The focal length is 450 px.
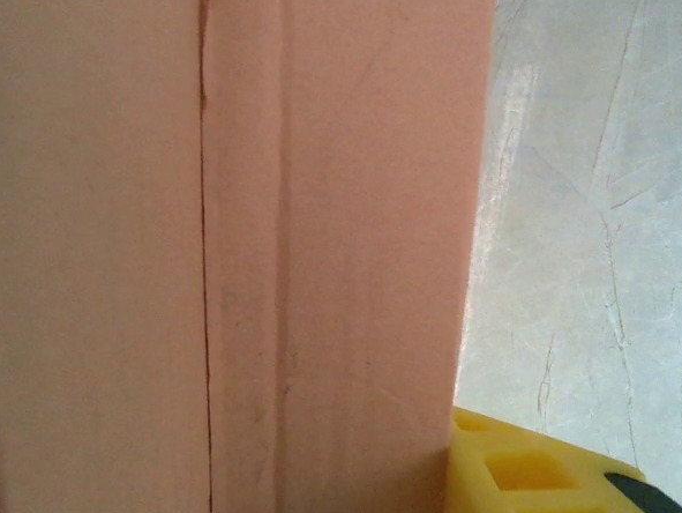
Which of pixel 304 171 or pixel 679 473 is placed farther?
pixel 679 473

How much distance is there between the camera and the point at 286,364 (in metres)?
0.061

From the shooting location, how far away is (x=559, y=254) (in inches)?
7.21

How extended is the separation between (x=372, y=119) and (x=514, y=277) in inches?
5.59

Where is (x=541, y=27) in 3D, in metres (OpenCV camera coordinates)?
(0.076, -0.087, 0.173)

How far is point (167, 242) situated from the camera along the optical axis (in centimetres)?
5.3

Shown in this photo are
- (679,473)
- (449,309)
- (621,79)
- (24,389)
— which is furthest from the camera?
(679,473)

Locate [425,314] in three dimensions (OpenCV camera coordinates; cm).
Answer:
(1.2, 0.8, 6.3)

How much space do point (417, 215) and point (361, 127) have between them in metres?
0.014

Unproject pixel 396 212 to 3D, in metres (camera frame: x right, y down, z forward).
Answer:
(0.007, -0.006, 0.060)

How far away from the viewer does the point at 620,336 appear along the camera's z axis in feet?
0.625

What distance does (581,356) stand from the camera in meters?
0.189

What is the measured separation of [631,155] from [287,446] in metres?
0.185

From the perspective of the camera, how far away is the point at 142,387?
52 mm

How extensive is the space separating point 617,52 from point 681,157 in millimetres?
50

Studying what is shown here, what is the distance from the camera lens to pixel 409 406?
0.065m

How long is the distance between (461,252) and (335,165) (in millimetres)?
21

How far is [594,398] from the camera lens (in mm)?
192

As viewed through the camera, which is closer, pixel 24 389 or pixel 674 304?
pixel 24 389

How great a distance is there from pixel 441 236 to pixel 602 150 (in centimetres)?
15.5

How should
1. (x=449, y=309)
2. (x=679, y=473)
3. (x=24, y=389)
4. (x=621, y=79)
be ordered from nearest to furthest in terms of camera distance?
(x=24, y=389) → (x=449, y=309) → (x=621, y=79) → (x=679, y=473)

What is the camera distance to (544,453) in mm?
69

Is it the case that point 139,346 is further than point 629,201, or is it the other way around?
point 629,201
